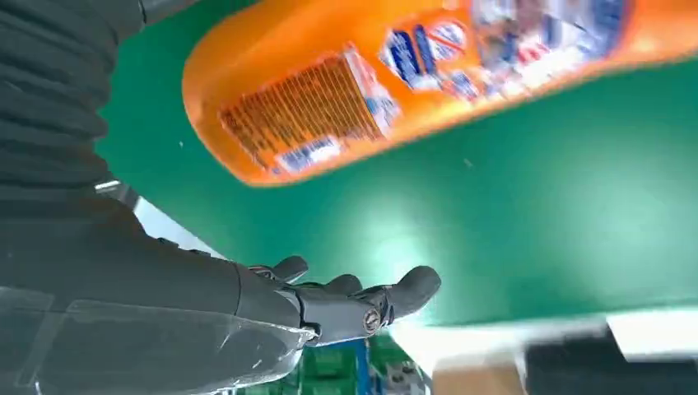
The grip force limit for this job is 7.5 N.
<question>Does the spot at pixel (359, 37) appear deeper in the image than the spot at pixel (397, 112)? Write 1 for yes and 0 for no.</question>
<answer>0</answer>
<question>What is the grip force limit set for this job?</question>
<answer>7.5 N</answer>
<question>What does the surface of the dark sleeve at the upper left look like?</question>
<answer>It has ridged folds, like a bellows.</answer>
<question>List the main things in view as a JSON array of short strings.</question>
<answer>["orange bottle", "green surface", "grey robot hand", "dark ridged sleeve"]</answer>
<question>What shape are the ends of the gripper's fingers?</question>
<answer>The fingertips are rounded.</answer>
